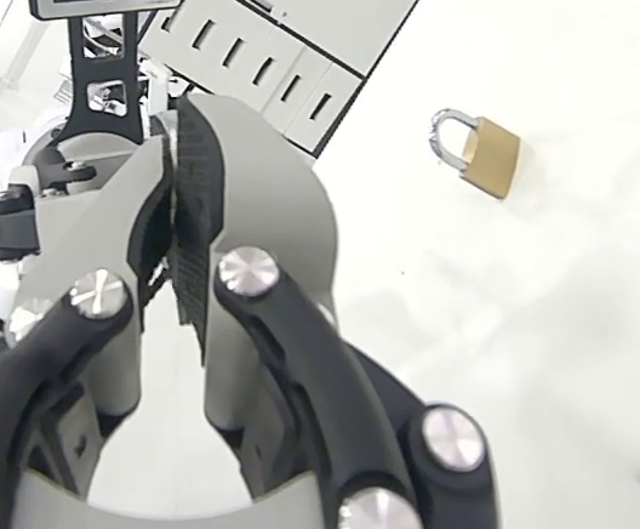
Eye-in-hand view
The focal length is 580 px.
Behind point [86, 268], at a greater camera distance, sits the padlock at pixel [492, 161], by 12.6 inches.
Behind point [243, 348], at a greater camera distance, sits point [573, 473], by 8.5 inches.
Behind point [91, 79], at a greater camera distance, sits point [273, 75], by 90.4 inches.
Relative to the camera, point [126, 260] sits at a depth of 3.7 inches.
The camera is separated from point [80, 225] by 3.8 inches.
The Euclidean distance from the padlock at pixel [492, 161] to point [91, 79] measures 10.4 inches.
